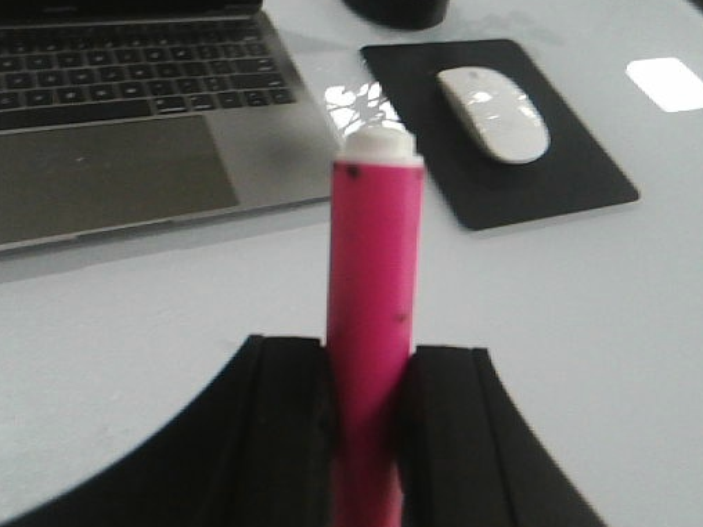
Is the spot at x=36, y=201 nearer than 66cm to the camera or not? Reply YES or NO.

YES.

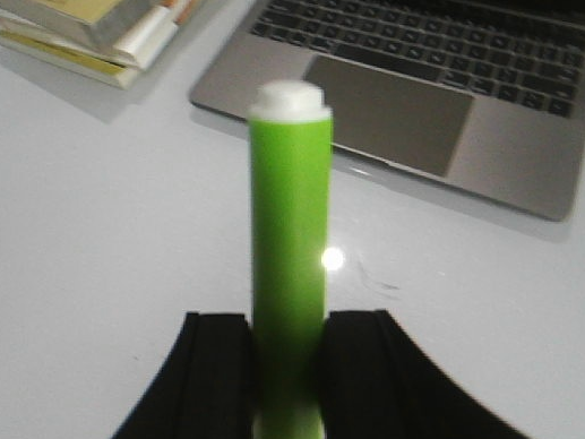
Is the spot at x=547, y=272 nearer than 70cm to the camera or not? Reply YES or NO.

YES.

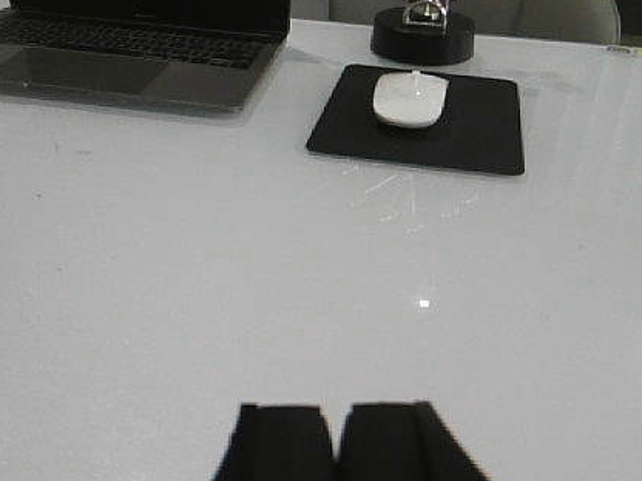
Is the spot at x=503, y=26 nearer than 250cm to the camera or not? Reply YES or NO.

YES.

